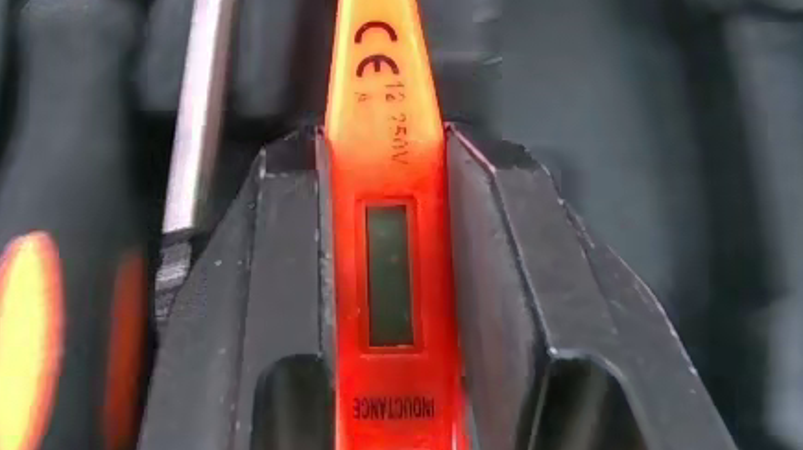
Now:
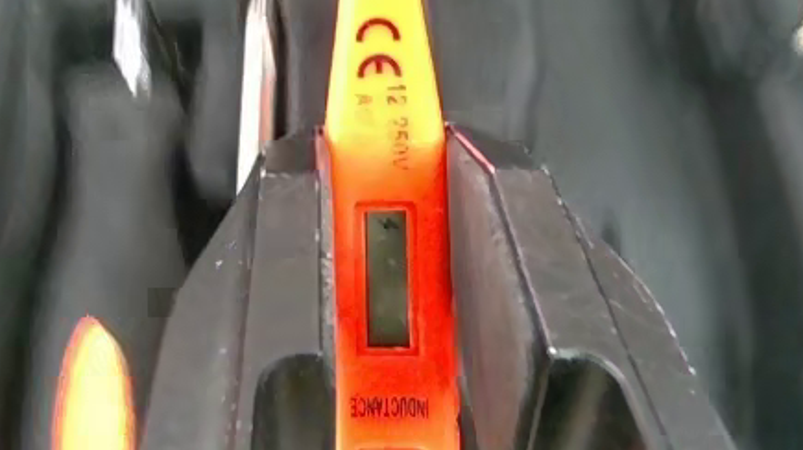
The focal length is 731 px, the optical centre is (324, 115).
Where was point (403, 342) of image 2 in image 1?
moved
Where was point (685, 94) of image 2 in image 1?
[655, 39]
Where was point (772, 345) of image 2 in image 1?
[719, 298]
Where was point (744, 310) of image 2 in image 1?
[696, 262]
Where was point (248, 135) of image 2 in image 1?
[192, 57]
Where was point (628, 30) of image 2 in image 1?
out of view
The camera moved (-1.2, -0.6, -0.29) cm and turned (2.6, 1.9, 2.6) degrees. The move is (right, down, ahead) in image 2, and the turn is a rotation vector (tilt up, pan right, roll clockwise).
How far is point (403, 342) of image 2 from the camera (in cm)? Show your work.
In image 1: it moved, so can't triangulate
Depth by eye ≈ 8.8 cm
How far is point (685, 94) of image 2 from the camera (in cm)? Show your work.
In image 1: (655, 39)
Lens distortion: small
Corrected for the turn = (655, 39) rotated by (-2.6, -1.9, -2.6) degrees = (622, 59)
Shift in x = 622 − 685 = -63 px
Pixels from centre = 622 − 324 = 298 px
Depth = (focal length × move right − pixels from centre × move ahead) / shift = (731 × (-1.2) − 298 × (-0.29)) / (-63) = (-877.2 − (-86.42)) / (-63) = -790.78 / (-63) = 12.6 cm
